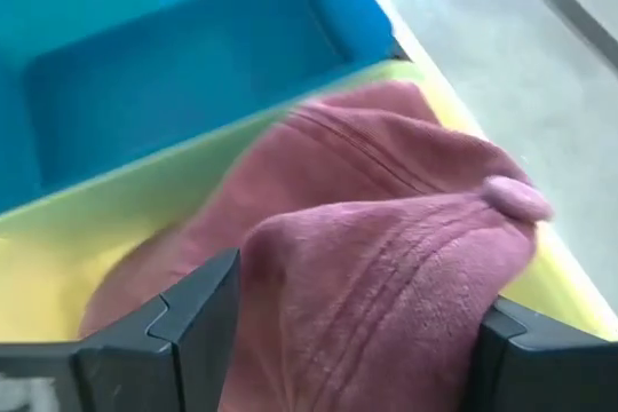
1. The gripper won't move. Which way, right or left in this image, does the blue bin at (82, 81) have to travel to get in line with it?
right
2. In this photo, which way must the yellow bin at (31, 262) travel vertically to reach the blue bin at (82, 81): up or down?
up
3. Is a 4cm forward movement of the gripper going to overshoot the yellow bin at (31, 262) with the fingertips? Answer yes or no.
no
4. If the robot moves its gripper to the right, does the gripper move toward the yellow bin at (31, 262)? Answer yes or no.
no
